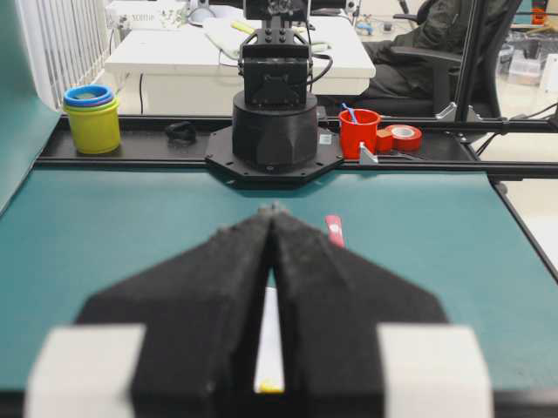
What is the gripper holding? The gripper doesn't appear to be holding anything.
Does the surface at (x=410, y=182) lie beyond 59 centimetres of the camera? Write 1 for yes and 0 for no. 1
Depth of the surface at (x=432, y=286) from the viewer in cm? 56.7
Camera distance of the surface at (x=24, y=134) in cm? 74.6
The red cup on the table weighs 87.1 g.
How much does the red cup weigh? The red cup weighs 87.1 g.
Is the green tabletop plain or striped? Plain
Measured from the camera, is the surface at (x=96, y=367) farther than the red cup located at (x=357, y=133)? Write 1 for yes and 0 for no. 0
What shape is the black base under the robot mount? The lower part of the base is octagonal, with angled corners.
